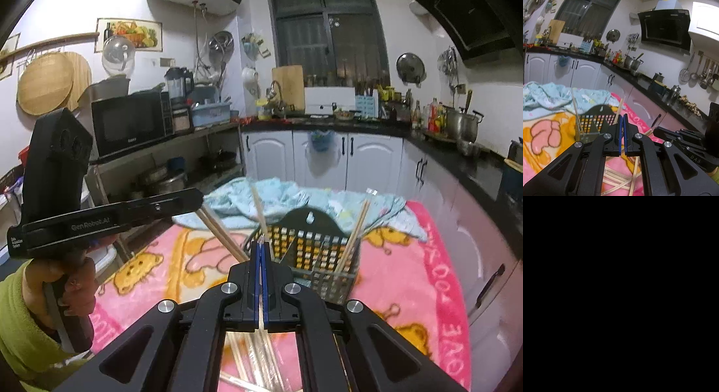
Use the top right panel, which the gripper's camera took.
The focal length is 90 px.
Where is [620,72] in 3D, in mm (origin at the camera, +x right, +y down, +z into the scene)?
(-4, -280, 989)

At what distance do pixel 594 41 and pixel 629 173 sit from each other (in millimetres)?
1971

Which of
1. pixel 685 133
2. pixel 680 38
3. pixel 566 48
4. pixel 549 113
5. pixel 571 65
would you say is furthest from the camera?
pixel 566 48

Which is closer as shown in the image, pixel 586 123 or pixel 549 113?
pixel 586 123

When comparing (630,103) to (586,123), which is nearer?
(586,123)

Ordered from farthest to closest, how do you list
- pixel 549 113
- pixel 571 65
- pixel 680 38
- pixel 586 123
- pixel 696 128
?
pixel 571 65, pixel 680 38, pixel 696 128, pixel 549 113, pixel 586 123

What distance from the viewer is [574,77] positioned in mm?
1275

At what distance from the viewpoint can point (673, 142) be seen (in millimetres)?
124

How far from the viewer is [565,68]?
1123mm

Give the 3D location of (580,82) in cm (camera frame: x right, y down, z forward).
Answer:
(-64.2, -25.3, 138.0)

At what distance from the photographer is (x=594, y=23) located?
1430 mm

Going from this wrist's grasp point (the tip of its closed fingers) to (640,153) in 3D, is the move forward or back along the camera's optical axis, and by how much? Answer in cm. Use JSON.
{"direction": "back", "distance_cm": 6.5}

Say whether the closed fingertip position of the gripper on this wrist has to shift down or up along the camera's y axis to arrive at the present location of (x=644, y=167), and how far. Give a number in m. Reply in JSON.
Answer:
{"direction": "down", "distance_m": 0.017}

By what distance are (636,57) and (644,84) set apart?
967 millimetres

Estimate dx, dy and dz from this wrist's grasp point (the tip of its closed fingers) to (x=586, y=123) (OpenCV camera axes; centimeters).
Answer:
(-12.0, 5.8, 17.3)

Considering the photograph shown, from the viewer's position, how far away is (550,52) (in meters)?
0.874

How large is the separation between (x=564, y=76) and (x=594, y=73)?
477 millimetres

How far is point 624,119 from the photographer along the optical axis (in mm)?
110

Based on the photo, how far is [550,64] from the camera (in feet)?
3.144

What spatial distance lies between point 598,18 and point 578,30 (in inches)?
20.20

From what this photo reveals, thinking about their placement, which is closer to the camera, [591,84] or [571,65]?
[571,65]

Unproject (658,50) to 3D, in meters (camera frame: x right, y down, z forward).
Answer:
(0.581, -0.736, 1.214)

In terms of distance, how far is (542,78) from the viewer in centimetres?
98.0

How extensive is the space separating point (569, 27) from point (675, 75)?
2039mm

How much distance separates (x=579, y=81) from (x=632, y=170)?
4.588ft

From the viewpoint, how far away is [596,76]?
1454 millimetres

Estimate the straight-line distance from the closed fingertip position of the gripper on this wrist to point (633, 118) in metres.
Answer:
0.480
